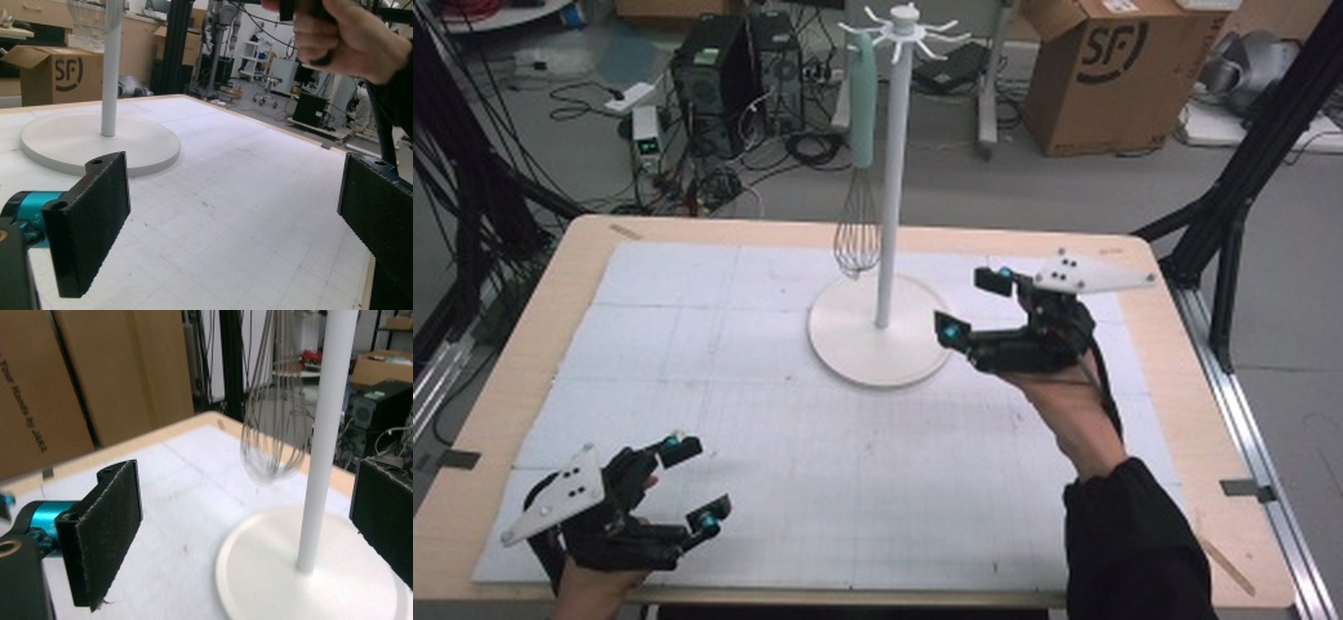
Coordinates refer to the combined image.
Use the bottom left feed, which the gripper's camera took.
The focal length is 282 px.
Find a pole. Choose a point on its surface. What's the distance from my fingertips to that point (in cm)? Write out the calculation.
Where the fingertips would meet: pixel (239, 481), depth ≈ 11.2 cm
Pole: pixel (323, 439), depth ≈ 22.9 cm
Ahead = object depth − fingertip depth = 22.9 − 11.2 = 11.7 cm
Right of the fingertips ≈ 7.8 cm
Down from the fingertips ≈ -2.7 cm
Straight-line distance = √(ahead² + right² + down²) = √(11.7² + 7.8² + (-2.7)²) = 14.3 cm
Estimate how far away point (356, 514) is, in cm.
9.9
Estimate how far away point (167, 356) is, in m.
1.94
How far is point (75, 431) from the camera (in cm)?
190.0
